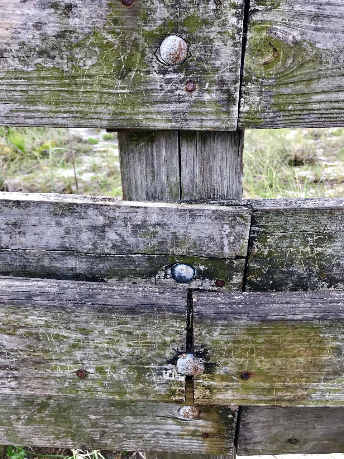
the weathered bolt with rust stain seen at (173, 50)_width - 3.1 cm
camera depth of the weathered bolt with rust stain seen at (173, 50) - 56.8 cm
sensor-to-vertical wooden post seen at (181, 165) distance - 65.6 cm
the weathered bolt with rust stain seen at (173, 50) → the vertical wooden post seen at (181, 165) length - 14.1 cm
